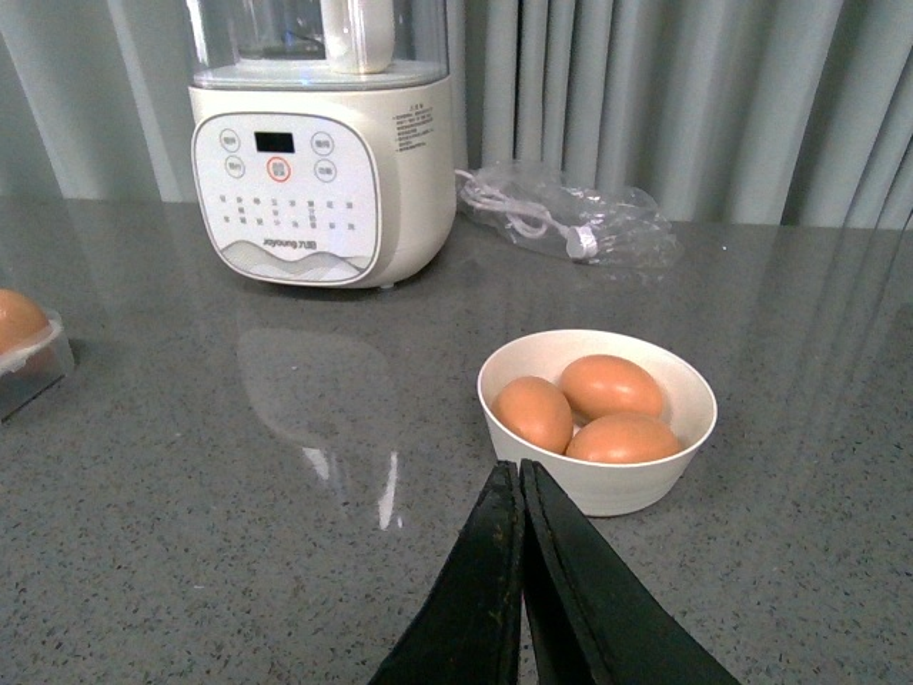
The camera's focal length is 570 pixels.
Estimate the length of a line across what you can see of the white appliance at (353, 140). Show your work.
Physical span ≈ 20.1 cm
Opposite edges: (193, 147), (450, 136)
Span in pixels = sqrt((450 - 193)^2 + (147 - 136)^2) = 257 px
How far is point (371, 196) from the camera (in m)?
0.417
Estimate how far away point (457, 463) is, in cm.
31.1
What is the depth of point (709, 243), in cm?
60.9
